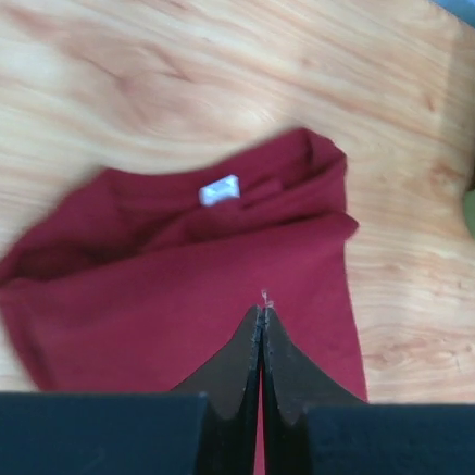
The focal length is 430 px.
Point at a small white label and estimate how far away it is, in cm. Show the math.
Pixel: (226, 189)
Opposite edges: (198, 196), (238, 185)
Apparent span = sqrt((238 - 198)**2 + (196 - 185)**2) = 41 px
Real span ~ 2.9 cm
Depth = focal length * real span / apparent span = 430 * 2.9 / 41 = 30.4 cm
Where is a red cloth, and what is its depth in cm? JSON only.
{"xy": [120, 292], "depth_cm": 23.3}
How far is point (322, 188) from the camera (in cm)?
32.2
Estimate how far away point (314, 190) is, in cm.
31.9
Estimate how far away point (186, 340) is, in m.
0.267
